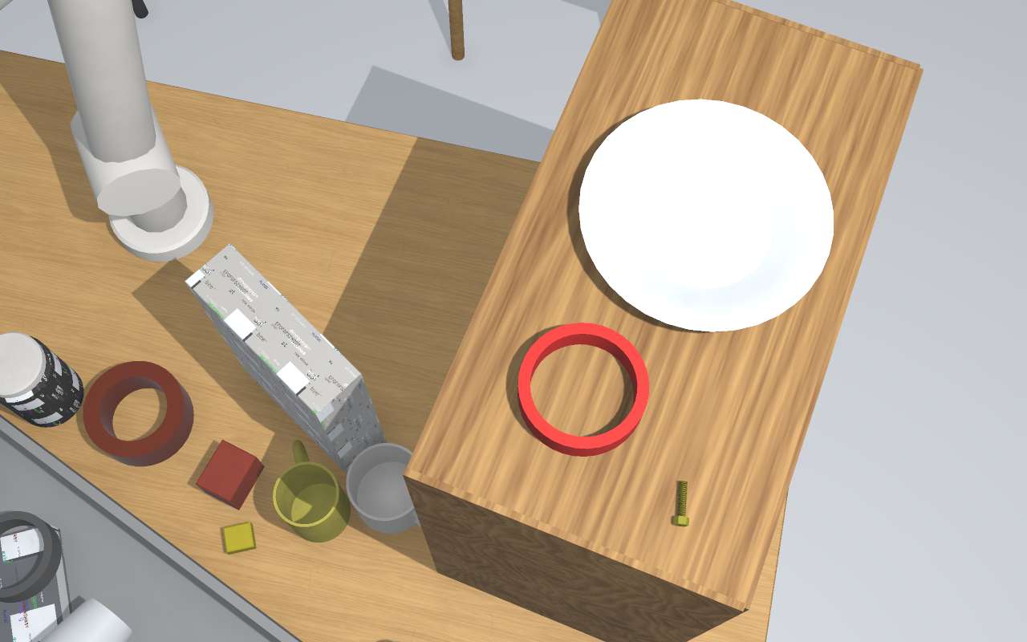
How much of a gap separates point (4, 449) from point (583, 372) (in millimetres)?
819

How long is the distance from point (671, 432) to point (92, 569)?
775 millimetres

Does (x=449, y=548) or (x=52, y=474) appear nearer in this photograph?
(x=449, y=548)

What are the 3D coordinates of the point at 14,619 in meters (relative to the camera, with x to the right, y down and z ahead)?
(-0.536, 0.320, 1.254)

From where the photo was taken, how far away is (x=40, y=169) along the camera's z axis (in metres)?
1.477

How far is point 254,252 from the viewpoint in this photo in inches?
56.80

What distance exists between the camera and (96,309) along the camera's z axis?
1415mm

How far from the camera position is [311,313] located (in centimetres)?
141.7

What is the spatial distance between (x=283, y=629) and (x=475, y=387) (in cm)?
52.2

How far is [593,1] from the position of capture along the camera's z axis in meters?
2.551

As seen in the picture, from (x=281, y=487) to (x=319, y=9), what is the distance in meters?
1.547

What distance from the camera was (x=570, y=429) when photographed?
0.839 metres

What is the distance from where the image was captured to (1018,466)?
2.213 m

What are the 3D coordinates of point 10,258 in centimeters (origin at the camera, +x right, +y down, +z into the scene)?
(-61.9, -7.6, 143.6)

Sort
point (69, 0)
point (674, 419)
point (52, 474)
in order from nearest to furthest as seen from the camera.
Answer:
1. point (674, 419)
2. point (69, 0)
3. point (52, 474)

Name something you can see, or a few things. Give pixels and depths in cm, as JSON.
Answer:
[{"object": "block", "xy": [239, 538], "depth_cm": 130.6}]

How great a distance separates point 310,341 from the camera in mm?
1098

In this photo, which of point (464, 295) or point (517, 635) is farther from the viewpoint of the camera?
point (464, 295)
